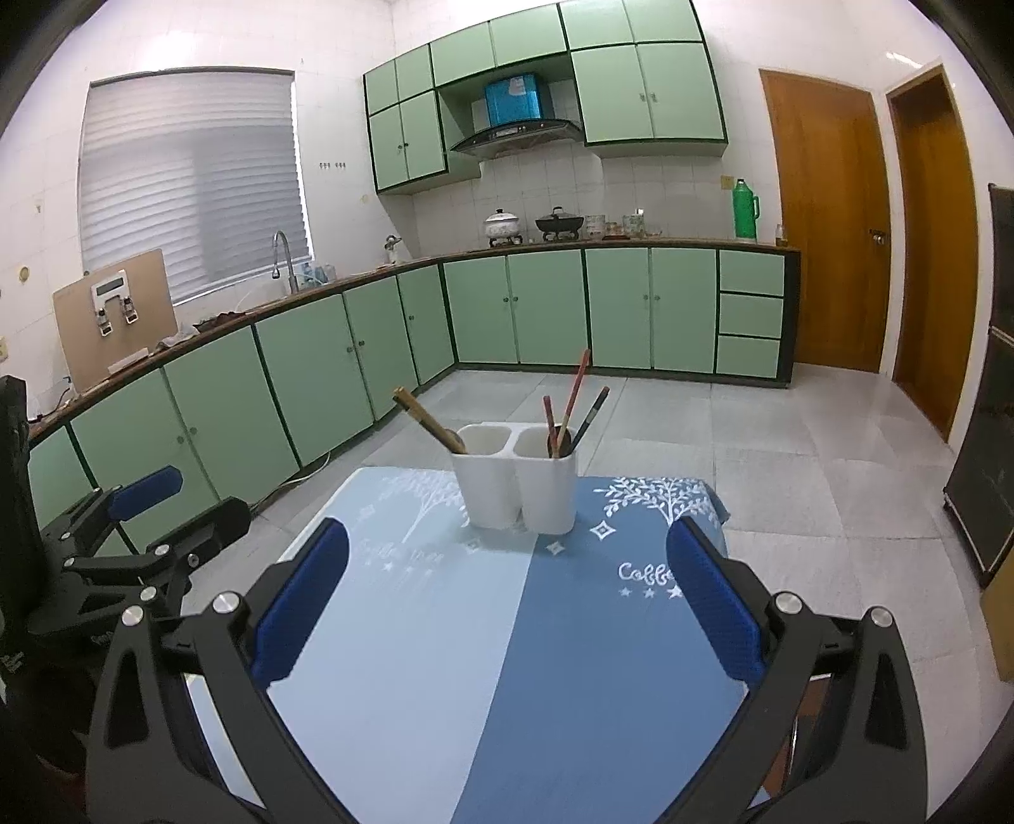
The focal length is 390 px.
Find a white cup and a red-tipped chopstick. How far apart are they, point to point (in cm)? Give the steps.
White cup: at (487, 482), depth ≈ 45.4 cm
Red-tipped chopstick: at (558, 450), depth ≈ 44.9 cm
Difference in the image plane ≈ 9.1 cm
Depth difference = 45.4 - 44.9 = 0.5 cm
Distance = √(difference in the image plane² + depth difference²) = √(9.1² + 0.5²) = 9.1 cm
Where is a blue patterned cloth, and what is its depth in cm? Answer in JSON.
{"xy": [473, 676], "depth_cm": 30.6}
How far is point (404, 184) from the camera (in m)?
2.306
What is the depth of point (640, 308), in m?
1.974
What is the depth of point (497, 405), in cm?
207.1
